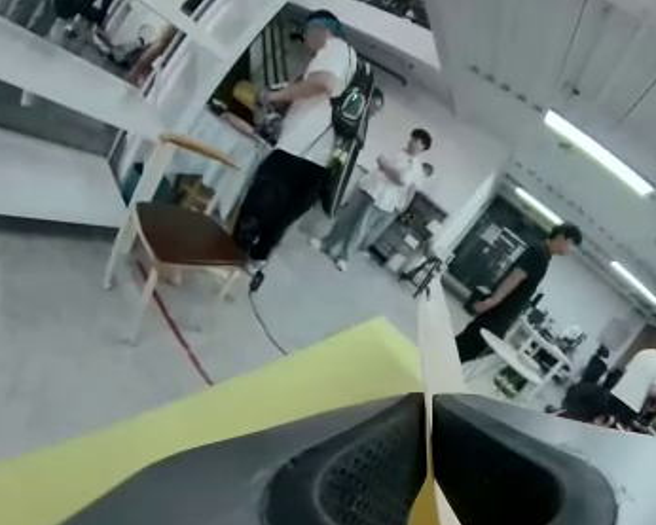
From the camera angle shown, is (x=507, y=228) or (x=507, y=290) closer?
(x=507, y=290)

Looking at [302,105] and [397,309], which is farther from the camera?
[397,309]

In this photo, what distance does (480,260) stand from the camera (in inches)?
183.87

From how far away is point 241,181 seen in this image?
66.62 inches

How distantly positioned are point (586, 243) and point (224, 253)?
5.101 meters

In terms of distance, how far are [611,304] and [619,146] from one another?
9.922 ft

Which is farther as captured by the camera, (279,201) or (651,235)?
(651,235)

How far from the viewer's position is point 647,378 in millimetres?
1497

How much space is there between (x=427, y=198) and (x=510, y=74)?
7.408 feet

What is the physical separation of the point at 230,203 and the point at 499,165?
13.456 feet

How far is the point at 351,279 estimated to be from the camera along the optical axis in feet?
10.749

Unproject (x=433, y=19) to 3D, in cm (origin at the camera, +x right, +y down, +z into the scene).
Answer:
(89.5, -253.0, 227.2)

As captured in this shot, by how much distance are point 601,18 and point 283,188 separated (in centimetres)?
243.7

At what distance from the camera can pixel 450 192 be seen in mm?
4183

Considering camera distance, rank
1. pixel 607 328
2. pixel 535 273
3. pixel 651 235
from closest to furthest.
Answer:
pixel 535 273 < pixel 651 235 < pixel 607 328

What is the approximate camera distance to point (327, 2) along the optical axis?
4.023 metres

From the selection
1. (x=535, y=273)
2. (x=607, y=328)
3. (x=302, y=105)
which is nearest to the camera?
(x=302, y=105)

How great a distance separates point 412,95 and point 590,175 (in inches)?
124.33

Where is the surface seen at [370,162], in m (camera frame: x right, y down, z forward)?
(0.647, -1.664, 4.572)

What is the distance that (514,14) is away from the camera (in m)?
1.616

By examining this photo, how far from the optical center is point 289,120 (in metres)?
1.424

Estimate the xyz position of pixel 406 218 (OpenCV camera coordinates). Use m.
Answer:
(1.230, -0.705, 4.428)

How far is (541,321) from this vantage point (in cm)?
315.4
